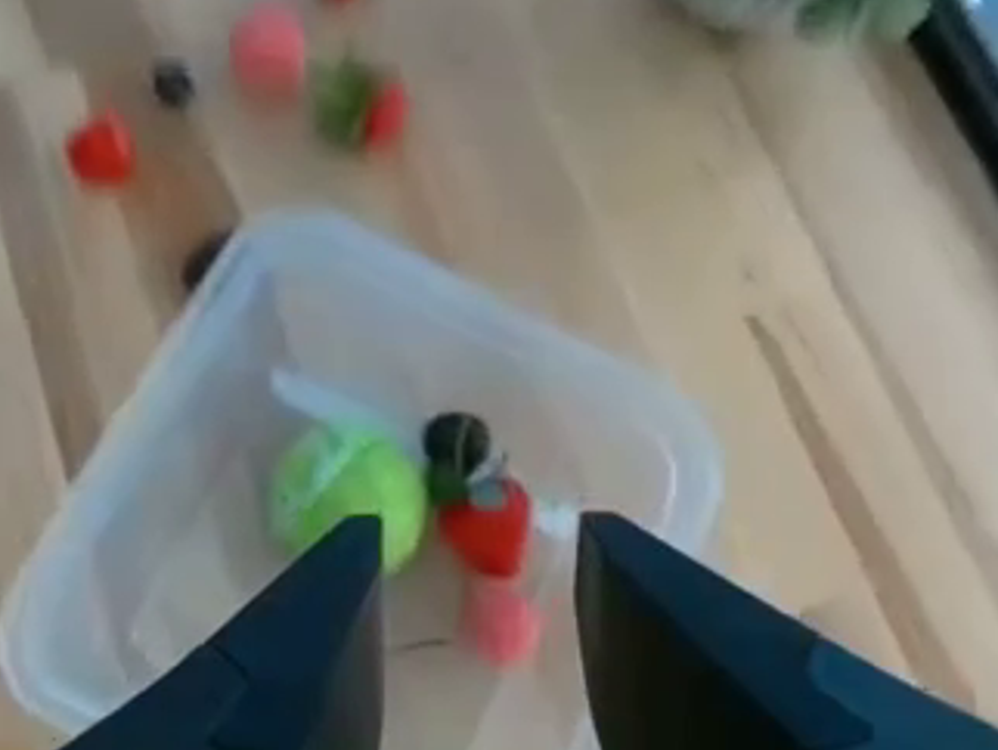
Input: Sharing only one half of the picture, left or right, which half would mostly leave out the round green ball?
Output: Right.
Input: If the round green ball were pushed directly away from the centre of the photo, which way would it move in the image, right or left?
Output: Left.
